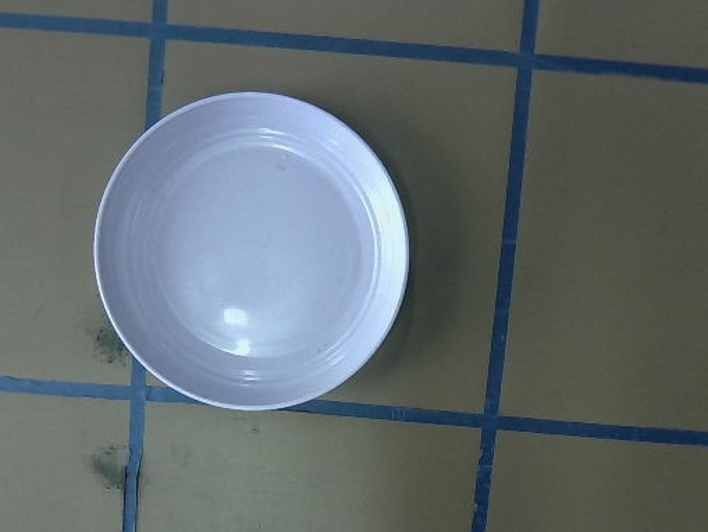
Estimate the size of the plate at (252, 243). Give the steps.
Real span ≈ 19.9 cm
Opposite edges: (251, 92), (251, 408)
Span in pixels = 408 - 92 = 316 px
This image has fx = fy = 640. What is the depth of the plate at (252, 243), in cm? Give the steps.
Distance = focal length * real span / span in pixels = 640 * 19.9 / 316 = 40.3 cm
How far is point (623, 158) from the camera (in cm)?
42.5
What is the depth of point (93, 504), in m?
0.45
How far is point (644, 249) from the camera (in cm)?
42.8
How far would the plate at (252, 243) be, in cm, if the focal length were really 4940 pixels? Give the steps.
Distance = focal length * real span / span in pixels = 4940 * 19.9 / 316 = 311.1 cm
